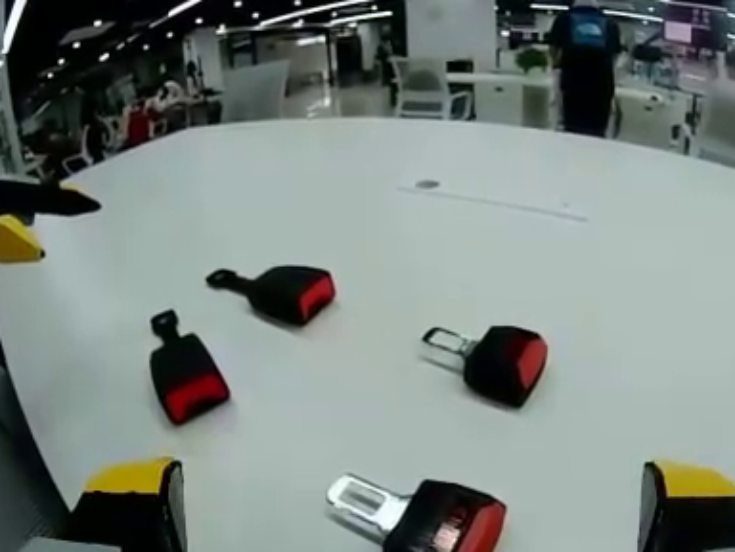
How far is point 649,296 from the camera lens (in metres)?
0.333

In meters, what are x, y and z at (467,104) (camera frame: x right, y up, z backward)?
(0.744, 1.315, -2.836)

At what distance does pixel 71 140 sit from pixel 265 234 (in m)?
4.325

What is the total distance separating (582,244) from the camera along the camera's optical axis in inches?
17.31

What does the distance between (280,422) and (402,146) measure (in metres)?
0.818

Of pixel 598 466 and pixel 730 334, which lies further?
pixel 730 334

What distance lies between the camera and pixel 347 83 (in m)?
5.622

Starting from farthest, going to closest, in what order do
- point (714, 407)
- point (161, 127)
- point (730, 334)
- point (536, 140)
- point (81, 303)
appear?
point (161, 127), point (536, 140), point (81, 303), point (730, 334), point (714, 407)

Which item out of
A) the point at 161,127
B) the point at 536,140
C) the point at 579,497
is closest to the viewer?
the point at 579,497

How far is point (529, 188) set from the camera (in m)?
0.628

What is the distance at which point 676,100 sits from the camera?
215.3cm

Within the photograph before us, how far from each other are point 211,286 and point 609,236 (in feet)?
1.605

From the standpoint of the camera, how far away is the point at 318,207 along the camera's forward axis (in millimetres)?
617

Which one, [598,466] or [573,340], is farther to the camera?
[573,340]

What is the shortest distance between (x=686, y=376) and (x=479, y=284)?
212 mm

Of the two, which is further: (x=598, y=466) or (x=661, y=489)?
(x=598, y=466)

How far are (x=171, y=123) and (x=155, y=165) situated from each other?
4019mm

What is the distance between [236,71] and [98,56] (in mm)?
5012

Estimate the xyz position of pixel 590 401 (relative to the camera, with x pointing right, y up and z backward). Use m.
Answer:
(0.152, -0.086, -0.239)

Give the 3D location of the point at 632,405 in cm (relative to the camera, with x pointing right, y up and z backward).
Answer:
(18.2, -8.8, -22.6)

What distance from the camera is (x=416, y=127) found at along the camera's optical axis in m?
1.174

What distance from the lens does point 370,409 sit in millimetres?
261

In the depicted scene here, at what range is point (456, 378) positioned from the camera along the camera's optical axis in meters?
0.278
